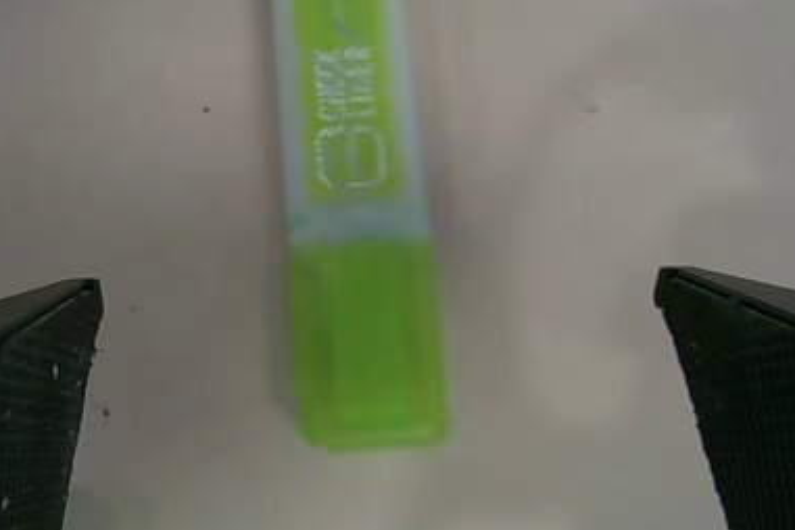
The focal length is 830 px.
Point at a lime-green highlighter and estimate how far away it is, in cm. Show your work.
Position in the image: (366, 328)
Edge pixels: (284, 162), (419, 153)
Apparent span = √((419 − 284)² + (162 − 153)²) = 135 px
Real span ≈ 2.6 cm
Depth = focal length × real span ÷ apparent span = 830 × 2.6 ÷ 135 = 16.0 cm
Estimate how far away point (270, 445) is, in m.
0.14
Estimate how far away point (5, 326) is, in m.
0.08
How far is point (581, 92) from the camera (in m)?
0.17
